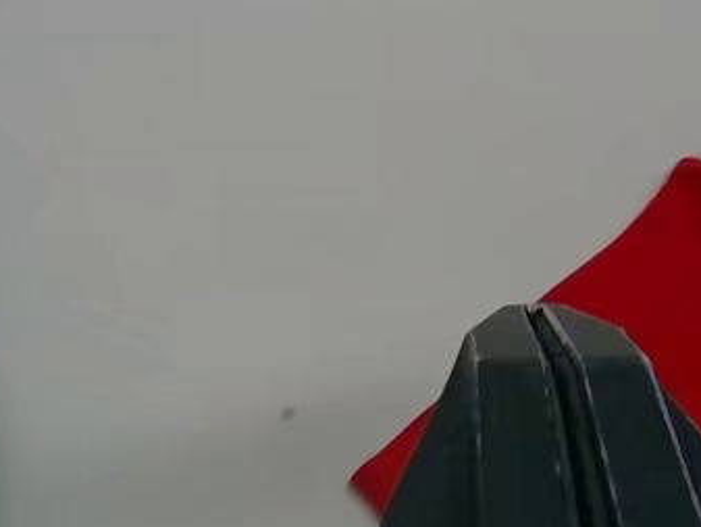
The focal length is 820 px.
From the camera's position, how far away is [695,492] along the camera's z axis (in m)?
0.061

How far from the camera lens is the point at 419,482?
6.9 centimetres

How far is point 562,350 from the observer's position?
0.251 ft

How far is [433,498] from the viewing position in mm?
66

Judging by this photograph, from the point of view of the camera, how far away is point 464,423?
0.230 feet

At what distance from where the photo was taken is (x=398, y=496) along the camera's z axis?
0.069m

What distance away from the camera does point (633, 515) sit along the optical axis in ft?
0.193

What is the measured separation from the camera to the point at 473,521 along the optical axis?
0.198ft

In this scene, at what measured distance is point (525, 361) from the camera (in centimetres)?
7.5
